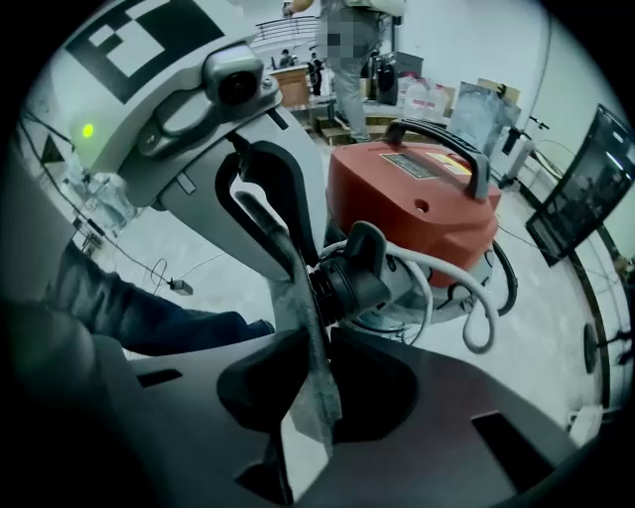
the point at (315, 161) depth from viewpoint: 11 centimetres.
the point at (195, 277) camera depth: 61 centimetres.
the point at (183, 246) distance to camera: 72 centimetres.
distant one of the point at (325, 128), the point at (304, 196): The point at (325, 128).
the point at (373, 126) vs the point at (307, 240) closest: The point at (307, 240).
